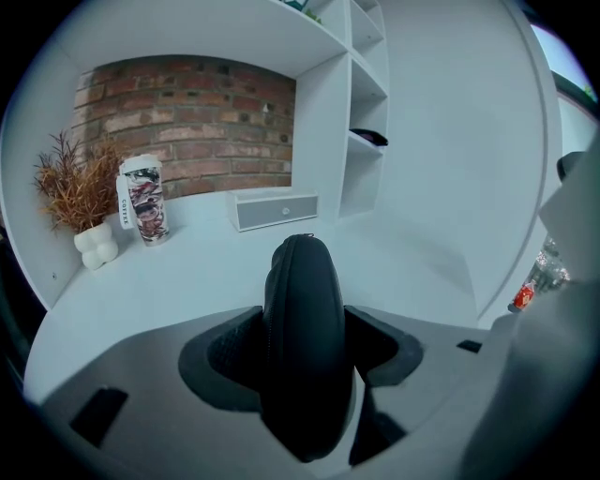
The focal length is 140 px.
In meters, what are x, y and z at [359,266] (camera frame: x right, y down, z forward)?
(0.094, 0.046, 0.220)

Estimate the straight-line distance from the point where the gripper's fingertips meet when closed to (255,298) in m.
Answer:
0.078

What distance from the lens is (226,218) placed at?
384 millimetres

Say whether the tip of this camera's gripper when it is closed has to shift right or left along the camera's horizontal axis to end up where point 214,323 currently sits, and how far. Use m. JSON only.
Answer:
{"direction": "left", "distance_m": 0.060}

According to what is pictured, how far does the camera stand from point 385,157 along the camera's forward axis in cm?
47.3

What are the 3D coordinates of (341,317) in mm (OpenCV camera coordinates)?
(27, 53, 87)

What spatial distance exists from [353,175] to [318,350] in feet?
2.142

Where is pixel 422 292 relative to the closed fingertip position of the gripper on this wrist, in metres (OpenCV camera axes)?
(0.168, 0.026, 0.053)

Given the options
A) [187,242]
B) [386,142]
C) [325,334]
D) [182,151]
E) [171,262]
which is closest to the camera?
[325,334]

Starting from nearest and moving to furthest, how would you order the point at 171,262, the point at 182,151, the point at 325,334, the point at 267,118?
the point at 325,334, the point at 171,262, the point at 182,151, the point at 267,118

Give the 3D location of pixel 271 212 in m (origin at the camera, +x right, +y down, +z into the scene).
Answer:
(-0.075, -0.065, 0.339)

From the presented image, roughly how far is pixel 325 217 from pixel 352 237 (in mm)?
129

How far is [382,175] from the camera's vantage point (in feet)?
1.642

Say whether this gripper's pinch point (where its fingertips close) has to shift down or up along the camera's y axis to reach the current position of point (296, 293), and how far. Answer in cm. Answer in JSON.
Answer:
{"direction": "up", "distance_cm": 1.8}

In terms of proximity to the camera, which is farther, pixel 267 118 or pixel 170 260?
pixel 267 118

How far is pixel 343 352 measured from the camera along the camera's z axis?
0.233ft

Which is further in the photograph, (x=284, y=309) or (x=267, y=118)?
(x=267, y=118)

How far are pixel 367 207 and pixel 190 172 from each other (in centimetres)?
66.8

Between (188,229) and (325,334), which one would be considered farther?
(188,229)

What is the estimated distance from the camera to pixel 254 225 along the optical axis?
323mm

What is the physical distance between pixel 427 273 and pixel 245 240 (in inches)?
14.00

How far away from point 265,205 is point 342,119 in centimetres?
29.7

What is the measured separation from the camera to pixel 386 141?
1.236 ft

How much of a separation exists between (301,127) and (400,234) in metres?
0.462

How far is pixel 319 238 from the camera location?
0.306 metres

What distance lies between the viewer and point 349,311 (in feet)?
0.308

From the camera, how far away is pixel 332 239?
1.001 feet
